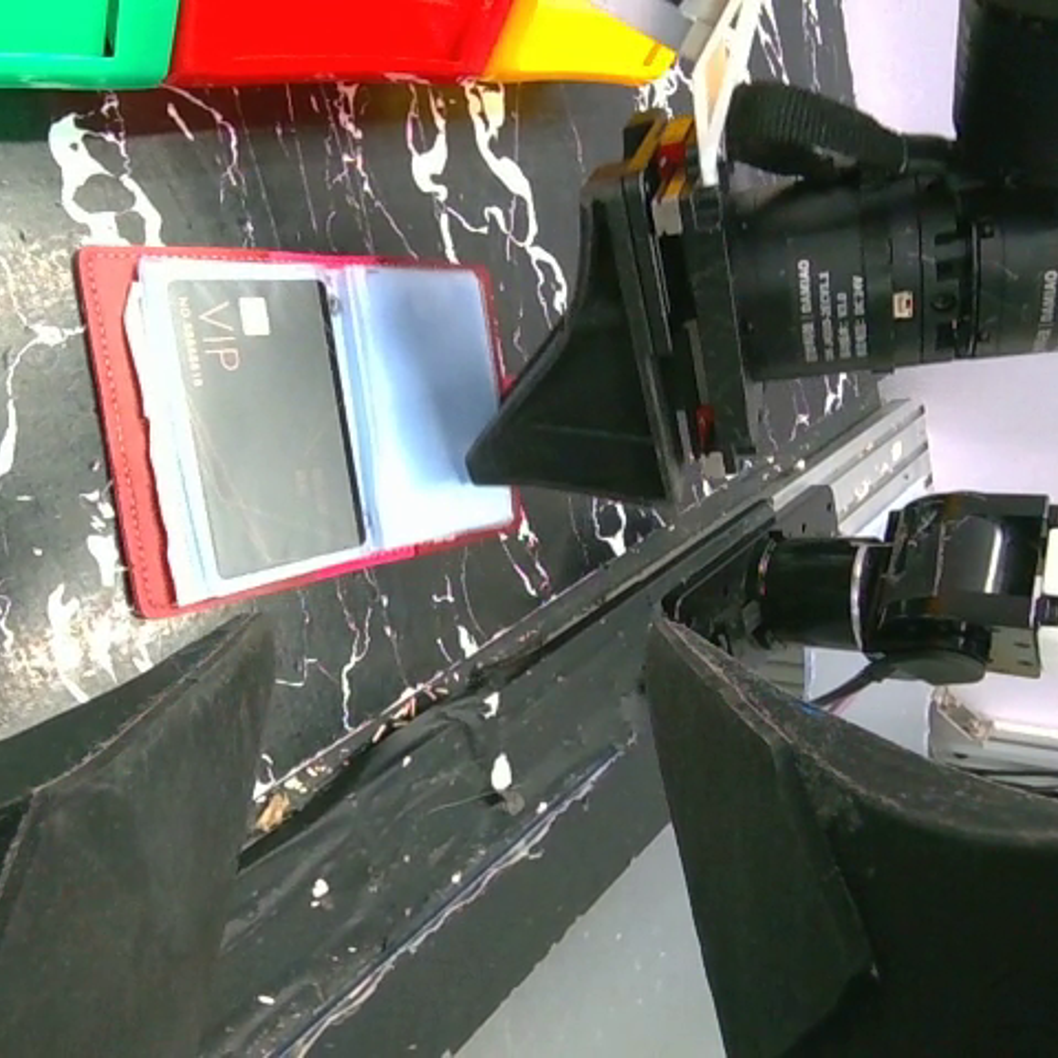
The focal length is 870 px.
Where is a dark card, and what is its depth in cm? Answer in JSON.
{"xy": [256, 358], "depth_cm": 25.6}
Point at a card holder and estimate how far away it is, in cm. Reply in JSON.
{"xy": [424, 505], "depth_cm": 30.3}
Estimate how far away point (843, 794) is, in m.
0.076
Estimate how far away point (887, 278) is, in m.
0.220
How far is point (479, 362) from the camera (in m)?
0.322
